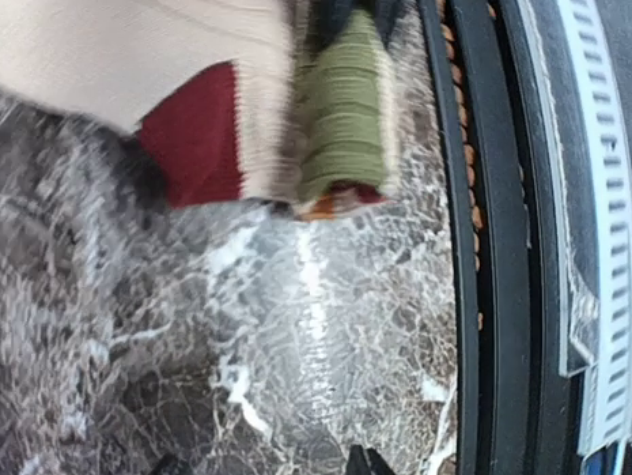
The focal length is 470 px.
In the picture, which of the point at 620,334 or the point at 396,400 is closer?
the point at 396,400

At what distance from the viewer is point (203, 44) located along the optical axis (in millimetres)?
140

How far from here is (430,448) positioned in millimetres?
169

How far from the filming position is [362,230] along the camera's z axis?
0.520 feet

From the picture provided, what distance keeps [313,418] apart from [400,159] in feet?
0.31

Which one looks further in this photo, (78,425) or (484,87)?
(484,87)

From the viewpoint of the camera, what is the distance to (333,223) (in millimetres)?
155

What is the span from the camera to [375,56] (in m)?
0.13

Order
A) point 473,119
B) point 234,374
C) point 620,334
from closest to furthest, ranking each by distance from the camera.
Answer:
point 234,374 → point 473,119 → point 620,334

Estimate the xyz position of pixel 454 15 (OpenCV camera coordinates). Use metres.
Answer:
(0.060, -0.092, 0.176)

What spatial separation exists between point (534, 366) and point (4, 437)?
0.690 ft

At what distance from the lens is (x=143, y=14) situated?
134 millimetres

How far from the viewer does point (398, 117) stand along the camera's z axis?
0.539ft

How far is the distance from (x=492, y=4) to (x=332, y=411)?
0.610 ft

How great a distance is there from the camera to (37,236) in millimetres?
123

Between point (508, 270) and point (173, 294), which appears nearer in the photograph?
point (173, 294)

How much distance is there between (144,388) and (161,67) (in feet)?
0.33

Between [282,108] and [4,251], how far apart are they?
0.10 metres

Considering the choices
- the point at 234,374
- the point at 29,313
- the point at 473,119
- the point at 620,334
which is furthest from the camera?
the point at 620,334

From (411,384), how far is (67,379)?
0.12 meters

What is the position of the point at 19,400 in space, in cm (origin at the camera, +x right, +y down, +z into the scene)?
(-9.1, 5.2, 11.9)

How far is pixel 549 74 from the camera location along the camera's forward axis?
0.19 metres

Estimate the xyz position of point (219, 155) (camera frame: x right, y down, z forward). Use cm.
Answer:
(-2.8, -2.4, 13.3)
